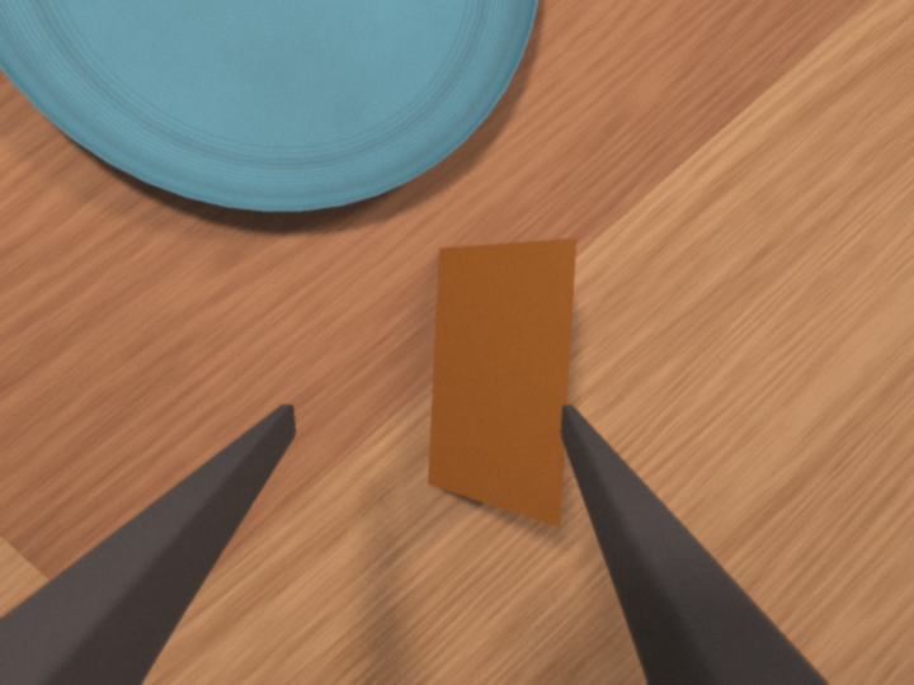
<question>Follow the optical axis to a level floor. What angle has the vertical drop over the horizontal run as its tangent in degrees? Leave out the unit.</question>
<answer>79</answer>
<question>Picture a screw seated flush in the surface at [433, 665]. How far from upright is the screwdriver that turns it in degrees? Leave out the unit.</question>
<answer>0</answer>
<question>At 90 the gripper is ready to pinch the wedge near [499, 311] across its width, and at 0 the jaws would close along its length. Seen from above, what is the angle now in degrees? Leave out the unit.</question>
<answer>87</answer>
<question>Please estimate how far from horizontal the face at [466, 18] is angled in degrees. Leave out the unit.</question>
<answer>13</answer>
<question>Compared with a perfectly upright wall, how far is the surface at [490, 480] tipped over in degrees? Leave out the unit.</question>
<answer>38</answer>
